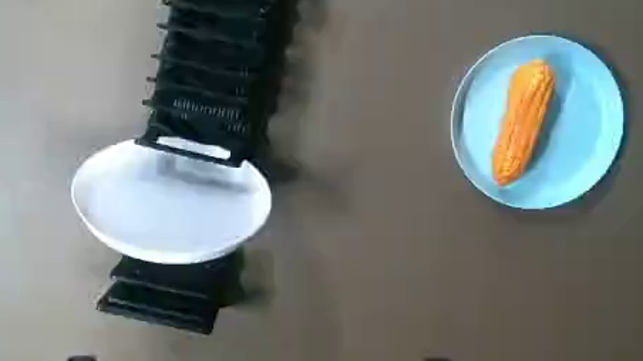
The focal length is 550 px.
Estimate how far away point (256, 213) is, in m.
0.52
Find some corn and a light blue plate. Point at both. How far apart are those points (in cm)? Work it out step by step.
Corn: at (531, 85), depth ≈ 55.4 cm
Light blue plate: at (582, 132), depth ≈ 59.6 cm
Offset across the image ≈ 8.6 cm
Depth offset = 59.6 - 55.4 = 4.2 cm
Total distance = √(offset across the image² + depth offset²) = √(8.6² + 4.2²) = 9.6 cm
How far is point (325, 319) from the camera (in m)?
0.63
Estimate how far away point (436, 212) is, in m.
0.61
